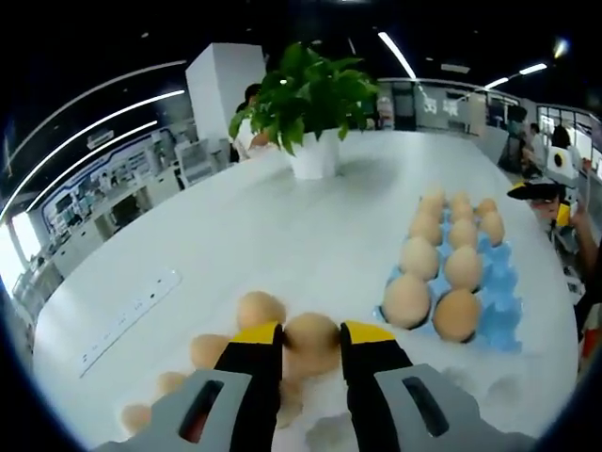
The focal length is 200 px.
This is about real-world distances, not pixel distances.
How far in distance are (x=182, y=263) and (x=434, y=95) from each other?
6.22 metres

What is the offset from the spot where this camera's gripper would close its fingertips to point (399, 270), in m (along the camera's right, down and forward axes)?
(0.087, -0.012, 0.043)

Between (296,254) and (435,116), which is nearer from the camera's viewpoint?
(296,254)

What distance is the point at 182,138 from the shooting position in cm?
413.8

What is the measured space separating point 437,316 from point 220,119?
3.26m

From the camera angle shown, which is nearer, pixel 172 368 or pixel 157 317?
pixel 172 368

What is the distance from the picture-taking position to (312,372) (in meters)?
0.10

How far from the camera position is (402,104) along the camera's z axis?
4365 mm

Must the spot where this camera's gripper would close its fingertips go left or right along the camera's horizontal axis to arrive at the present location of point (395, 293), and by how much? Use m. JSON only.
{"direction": "right", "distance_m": 0.069}

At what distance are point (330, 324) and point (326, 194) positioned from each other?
1.122 feet

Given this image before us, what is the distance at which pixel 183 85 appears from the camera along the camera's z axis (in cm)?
289.8

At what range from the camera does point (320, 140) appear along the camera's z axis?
45.3cm

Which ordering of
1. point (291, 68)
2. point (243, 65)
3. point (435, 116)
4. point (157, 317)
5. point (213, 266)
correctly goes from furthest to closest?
point (435, 116) → point (243, 65) → point (291, 68) → point (213, 266) → point (157, 317)

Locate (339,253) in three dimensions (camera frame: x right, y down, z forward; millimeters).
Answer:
(41, 31, 255)

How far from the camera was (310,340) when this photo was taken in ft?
0.32

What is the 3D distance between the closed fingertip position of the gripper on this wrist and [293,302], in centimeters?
8.1

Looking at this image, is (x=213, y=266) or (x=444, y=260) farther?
(x=213, y=266)

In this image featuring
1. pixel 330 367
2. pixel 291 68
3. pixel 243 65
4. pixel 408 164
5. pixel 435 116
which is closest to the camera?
pixel 330 367

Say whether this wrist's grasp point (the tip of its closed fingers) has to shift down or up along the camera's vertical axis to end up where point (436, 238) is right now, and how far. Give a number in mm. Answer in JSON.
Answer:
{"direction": "up", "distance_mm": 41}

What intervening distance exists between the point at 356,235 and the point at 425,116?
593.7cm

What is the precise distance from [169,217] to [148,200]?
2038 mm

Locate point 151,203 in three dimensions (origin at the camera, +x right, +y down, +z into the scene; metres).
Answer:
(-1.829, -0.299, 1.810)

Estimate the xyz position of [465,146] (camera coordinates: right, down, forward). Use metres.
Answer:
(0.875, -0.460, 0.780)

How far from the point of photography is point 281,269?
0.25m

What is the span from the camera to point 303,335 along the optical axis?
0.10 m

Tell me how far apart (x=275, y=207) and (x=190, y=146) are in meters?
2.41

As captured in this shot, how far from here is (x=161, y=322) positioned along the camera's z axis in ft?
0.61
